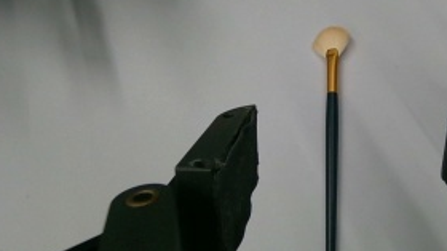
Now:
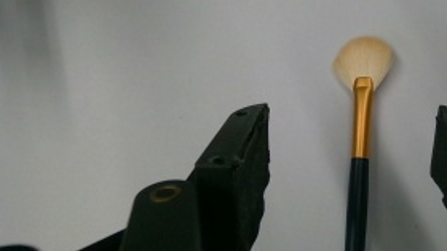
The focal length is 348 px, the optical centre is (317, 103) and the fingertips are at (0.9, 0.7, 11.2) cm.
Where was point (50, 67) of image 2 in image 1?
[105, 67]
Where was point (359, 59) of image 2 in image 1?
[329, 39]
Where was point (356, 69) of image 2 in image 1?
[327, 44]
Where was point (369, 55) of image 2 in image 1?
[335, 35]
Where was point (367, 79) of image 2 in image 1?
[334, 49]
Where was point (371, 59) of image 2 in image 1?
[336, 38]
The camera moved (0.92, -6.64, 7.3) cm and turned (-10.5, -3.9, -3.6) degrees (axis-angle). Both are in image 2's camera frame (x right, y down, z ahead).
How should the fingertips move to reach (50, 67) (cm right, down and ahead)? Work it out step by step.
Same point in image 1: (105, 67)
Lens distortion: small
Corrected for the turn = (105, 67) rotated by (10.5, 3.9, 3.6) degrees = (133, -10)
Disparity in x = 133 - 50 = 83 px
Pixels from centre = 133 - 317 = -184 px
Depth = (focal length · move right - pixels from centre · move ahead) / disparity = (348 · 0.92 - (-184) · 7.3) / 83 = (320.16 - (-1343.2)) / 83 = 1663.36 / 83 = 20.0 cm
Right of the camera ≈ -15.5 cm
Down from the camera ≈ -2.1 cm
Offset = (right, down, depth) - fingertips = (-15.5, -2.1, 20.0) - (0.9, 0.7, 11.2) = (-16.4, -2.8, 8.8) cm
Would the fingertips close on that exact spot? no
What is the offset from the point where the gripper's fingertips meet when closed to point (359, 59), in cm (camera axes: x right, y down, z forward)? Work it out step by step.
Same point in image 1: (329, 39)
Lens distortion: small
Corrected for the turn = (329, 39) rotated by (10.5, 3.9, 3.6) degrees = (360, -29)
Disparity in y = -29 - 59 = -88 px
Pixels from centre = -29 - 103 = -132 px
Depth = (focal length · move down - pixels from centre · move ahead) / disparity = (348 · (-6.64) - (-132) · 7.3) / (-88) = (-2310.72 - (-963.6)) / (-88) = -1347.12 / (-88) = 15.3 cm
Right of the camera = (x - centre x) · depth / focal length = (359 - 317) · 15.3 / 348 = 1.8 cm
Down from the camera = (y - centre y) · depth / focal length = (59 - 103) · 15.3 / 348 = -1.9 cm
Offset = (right, down, depth) - fingertips = (1.8, -1.9, 15.3) - (0.9, 0.7, 11.2) = (0.9, -2.6, 4.1) cm
Would the fingertips close on that exact spot? no
